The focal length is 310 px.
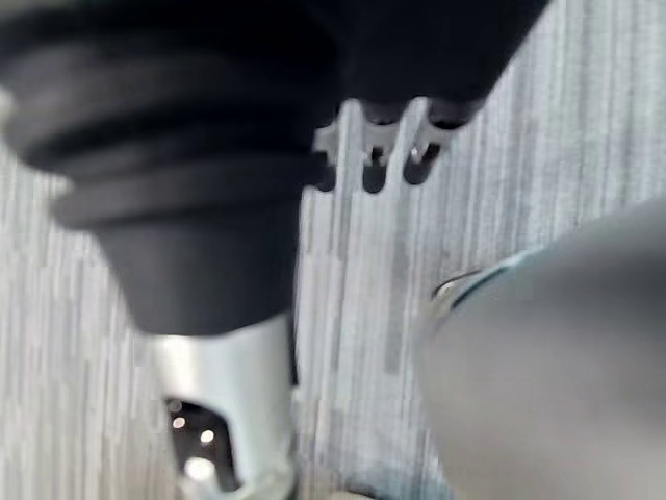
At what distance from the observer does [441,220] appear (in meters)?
0.563

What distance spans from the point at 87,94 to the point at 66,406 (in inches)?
54.77

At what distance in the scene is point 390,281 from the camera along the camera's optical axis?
0.598 m

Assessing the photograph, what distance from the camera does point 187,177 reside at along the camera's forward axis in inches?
1.64

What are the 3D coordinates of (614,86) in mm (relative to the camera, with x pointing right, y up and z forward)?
(431, 260, 457)

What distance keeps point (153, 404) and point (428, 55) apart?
1.024 metres

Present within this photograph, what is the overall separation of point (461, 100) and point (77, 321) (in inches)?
51.05

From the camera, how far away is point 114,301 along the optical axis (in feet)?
3.114

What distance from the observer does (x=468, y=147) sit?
0.551 m

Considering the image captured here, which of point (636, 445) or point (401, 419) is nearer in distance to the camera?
point (636, 445)

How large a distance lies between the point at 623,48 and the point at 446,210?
0.342 meters

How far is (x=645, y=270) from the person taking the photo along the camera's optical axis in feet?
0.250

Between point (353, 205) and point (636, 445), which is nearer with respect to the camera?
point (636, 445)

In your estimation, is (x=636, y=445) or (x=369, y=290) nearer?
(x=636, y=445)

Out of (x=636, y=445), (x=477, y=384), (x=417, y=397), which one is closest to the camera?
(x=636, y=445)

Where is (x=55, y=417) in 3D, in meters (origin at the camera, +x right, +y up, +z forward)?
(-0.920, -0.530, 1.054)

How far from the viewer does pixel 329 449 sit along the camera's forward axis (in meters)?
0.629

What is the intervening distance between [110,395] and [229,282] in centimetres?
116.1

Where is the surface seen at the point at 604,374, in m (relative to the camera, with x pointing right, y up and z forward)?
(0.092, -0.037, 0.102)

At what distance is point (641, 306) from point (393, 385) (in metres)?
0.530

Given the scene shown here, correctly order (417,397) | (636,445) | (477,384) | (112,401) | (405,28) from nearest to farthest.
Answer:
(405,28)
(636,445)
(477,384)
(417,397)
(112,401)

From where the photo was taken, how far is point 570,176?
1.562 ft

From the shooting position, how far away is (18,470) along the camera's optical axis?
3.726 ft
